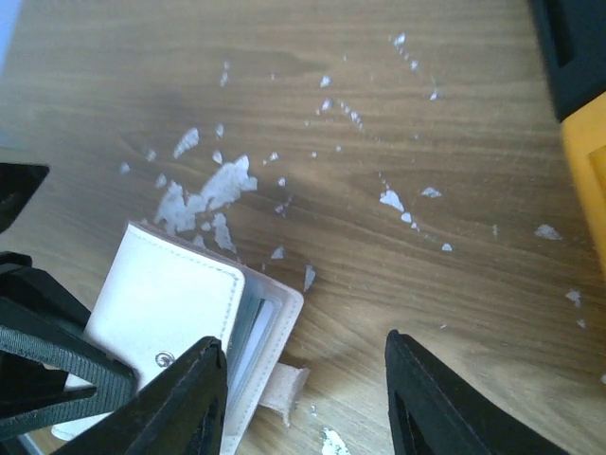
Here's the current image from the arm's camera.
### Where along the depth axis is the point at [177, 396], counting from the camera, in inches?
2.5in

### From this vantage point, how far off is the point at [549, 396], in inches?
5.4in

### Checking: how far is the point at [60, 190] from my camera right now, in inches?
14.0in

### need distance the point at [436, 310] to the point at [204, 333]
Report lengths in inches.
3.9in

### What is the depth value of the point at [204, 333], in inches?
5.9in

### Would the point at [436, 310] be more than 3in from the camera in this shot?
yep

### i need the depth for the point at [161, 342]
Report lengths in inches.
6.1in

